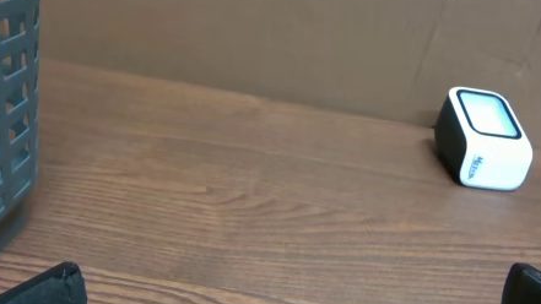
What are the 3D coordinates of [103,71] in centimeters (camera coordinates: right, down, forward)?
(-25.3, -12.3, 61.3)

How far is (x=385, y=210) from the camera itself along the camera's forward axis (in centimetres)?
42.3

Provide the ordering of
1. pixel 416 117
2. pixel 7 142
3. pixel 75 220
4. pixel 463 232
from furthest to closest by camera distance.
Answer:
1. pixel 416 117
2. pixel 463 232
3. pixel 75 220
4. pixel 7 142

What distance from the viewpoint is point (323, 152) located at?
509 mm

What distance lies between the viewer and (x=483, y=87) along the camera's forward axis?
1.954 feet

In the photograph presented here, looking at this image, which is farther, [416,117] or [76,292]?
[416,117]

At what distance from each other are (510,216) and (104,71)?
59.1 cm

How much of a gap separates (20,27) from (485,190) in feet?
1.66

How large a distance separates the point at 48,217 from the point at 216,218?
0.14m

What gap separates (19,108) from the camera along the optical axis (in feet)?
0.88

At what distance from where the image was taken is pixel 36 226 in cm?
32.9

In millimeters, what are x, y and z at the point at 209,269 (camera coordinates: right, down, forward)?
(-48, 92, 318)

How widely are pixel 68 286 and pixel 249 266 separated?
0.25 metres

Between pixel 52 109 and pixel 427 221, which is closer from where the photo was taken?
pixel 427 221

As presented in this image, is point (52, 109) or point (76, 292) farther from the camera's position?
point (52, 109)

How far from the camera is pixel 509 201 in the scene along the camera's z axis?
47.8 cm

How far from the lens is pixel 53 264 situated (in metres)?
0.30

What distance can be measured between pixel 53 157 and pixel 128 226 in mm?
131

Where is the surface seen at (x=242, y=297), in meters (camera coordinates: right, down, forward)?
(-0.021, 0.108, 0.300)

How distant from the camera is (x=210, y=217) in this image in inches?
14.56

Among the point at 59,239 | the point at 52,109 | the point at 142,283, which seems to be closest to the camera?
the point at 142,283

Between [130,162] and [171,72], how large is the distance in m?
0.26

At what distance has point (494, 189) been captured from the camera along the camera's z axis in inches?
19.42
